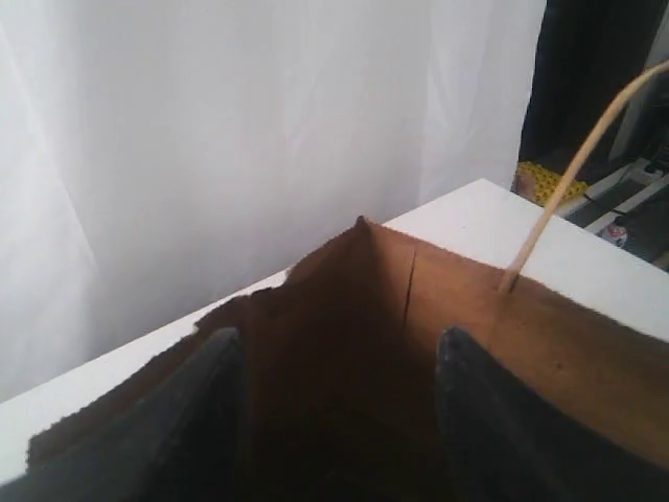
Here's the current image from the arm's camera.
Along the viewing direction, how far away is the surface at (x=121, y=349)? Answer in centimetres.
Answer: 51.2
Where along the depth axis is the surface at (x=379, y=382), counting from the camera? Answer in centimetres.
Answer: 28.7
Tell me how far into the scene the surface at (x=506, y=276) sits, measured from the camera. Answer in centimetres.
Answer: 20.5
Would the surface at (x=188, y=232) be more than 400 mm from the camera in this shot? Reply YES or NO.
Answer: YES.
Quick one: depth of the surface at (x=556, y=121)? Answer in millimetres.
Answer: 2234
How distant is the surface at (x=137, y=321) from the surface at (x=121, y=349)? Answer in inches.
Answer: 3.4
